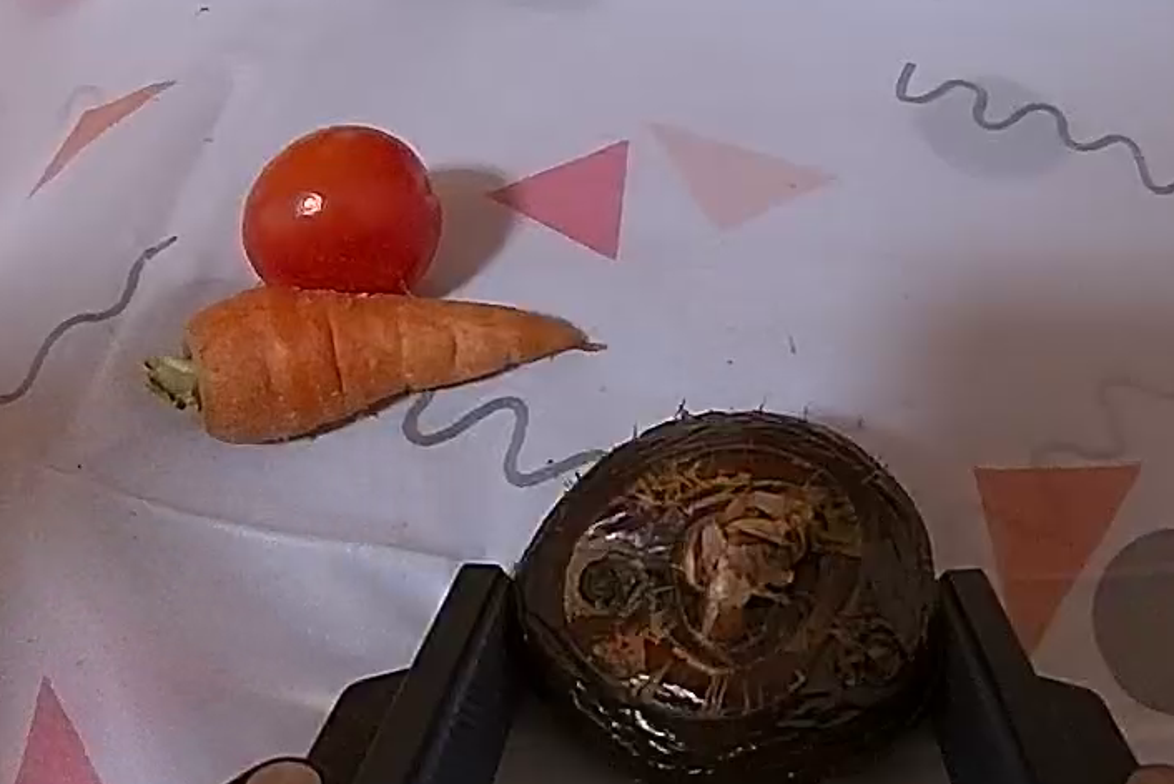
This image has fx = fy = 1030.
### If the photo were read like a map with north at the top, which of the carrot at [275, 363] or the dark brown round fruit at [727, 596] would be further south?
the dark brown round fruit

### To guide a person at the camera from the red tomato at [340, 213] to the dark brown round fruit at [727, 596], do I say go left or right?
right

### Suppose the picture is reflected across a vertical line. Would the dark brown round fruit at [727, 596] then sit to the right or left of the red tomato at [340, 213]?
left

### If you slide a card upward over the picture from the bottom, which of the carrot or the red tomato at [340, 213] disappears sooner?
the carrot

